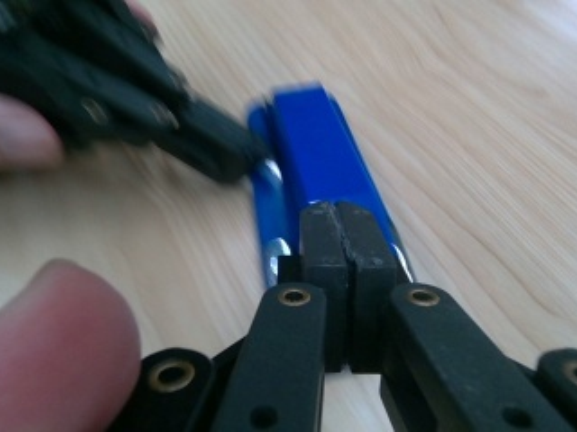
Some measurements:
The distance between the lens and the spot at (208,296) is 15.8 centimetres.
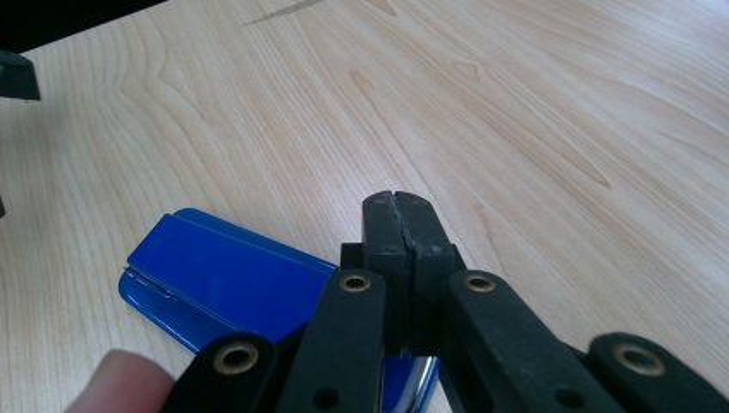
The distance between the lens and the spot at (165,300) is 15.0 centimetres.
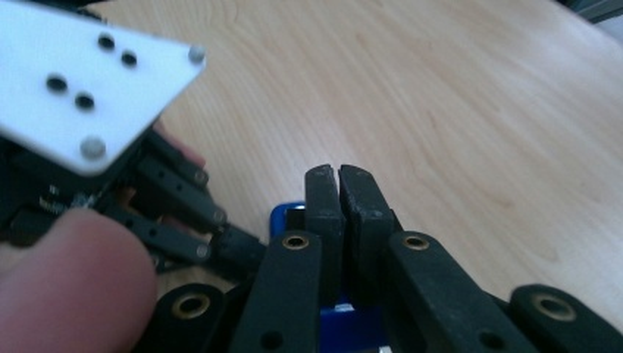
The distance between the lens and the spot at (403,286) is 6.1 centimetres.
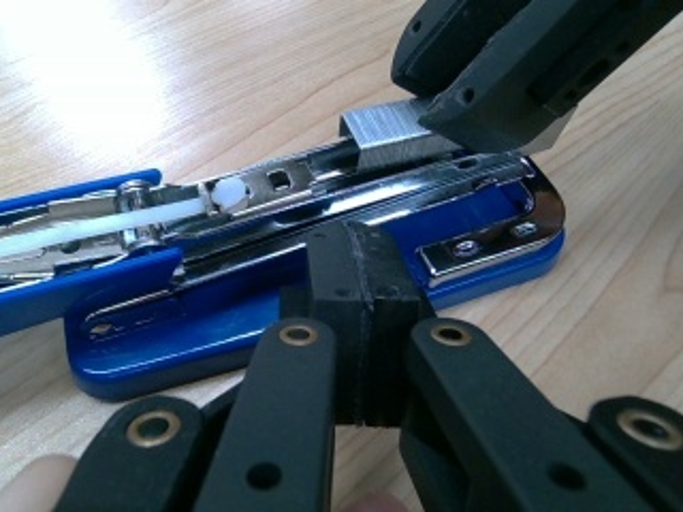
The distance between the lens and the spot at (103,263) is 8.7 centimetres.
